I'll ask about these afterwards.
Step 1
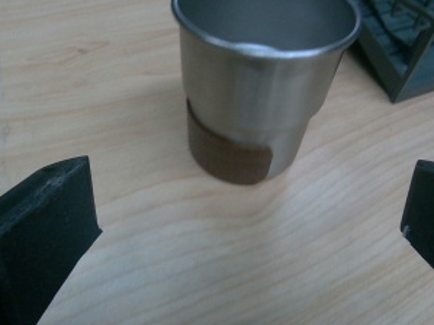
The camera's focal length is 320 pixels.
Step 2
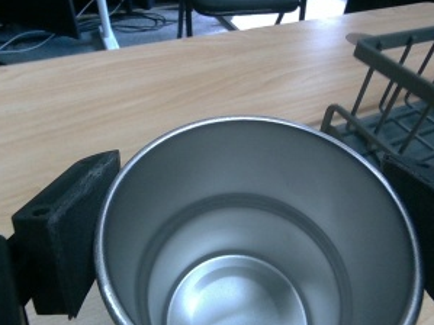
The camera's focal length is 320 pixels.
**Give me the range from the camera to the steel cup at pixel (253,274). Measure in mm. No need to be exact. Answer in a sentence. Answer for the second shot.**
The distance between the lens and the steel cup at pixel (253,274) is 120 mm.

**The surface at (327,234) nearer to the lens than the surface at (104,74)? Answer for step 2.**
Yes.

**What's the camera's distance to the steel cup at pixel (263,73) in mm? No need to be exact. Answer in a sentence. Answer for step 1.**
The estimated depth of the steel cup at pixel (263,73) from the camera is 111 mm.

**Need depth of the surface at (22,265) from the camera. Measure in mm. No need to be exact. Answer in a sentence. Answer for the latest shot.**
The surface at (22,265) appears at a camera distance of 63 mm.

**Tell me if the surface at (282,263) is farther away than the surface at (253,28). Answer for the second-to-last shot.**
No.

